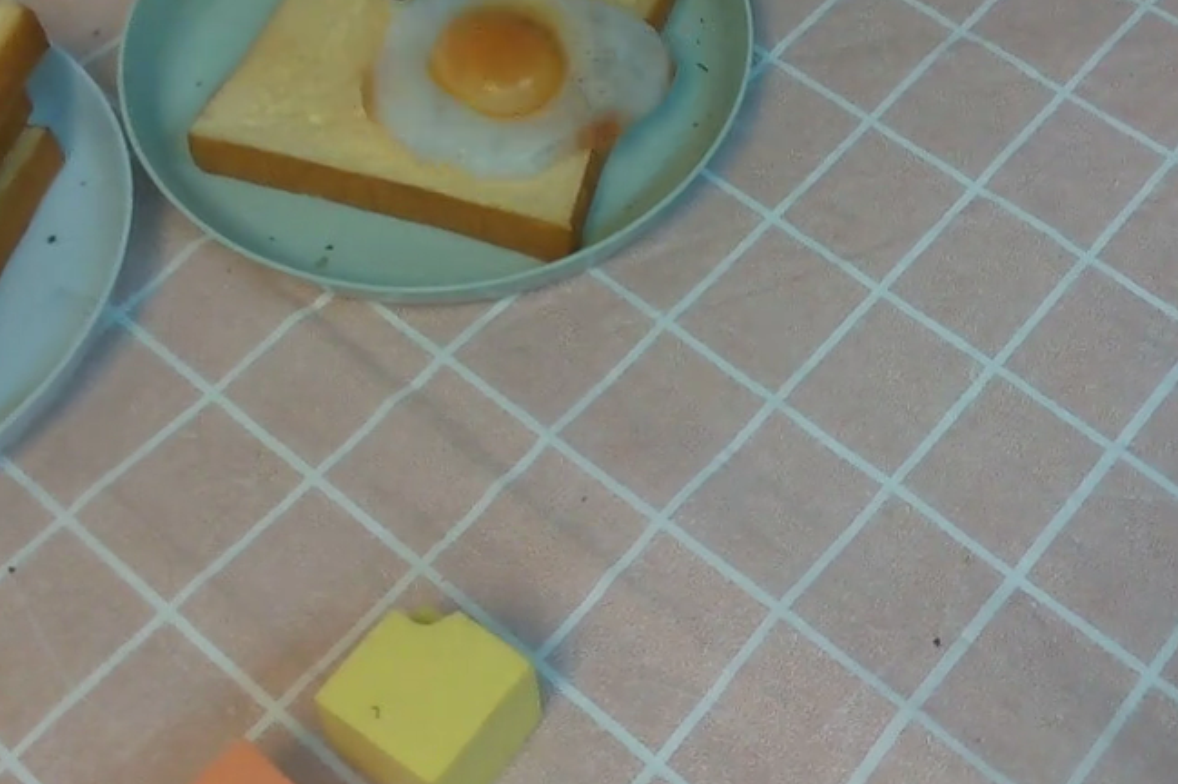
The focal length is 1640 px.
Edge to edge, the orange yolk at [501, 68] spans four centimetres.
In this image, the depth of the orange yolk at [501, 68] is roughly forty-eight centimetres.
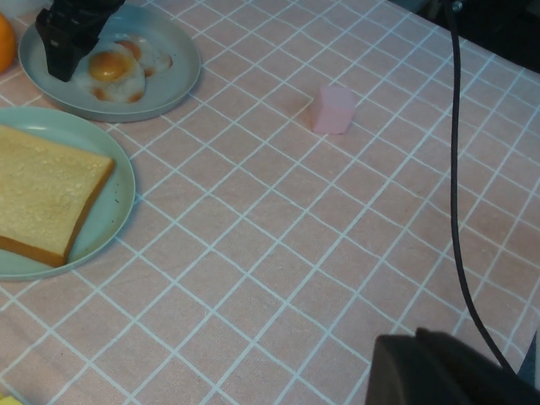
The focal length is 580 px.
Edge to edge, the pink cube at [332, 104] spans five centimetres.
In this image, the depth of the pink cube at [332, 104] is roughly fifty-eight centimetres.
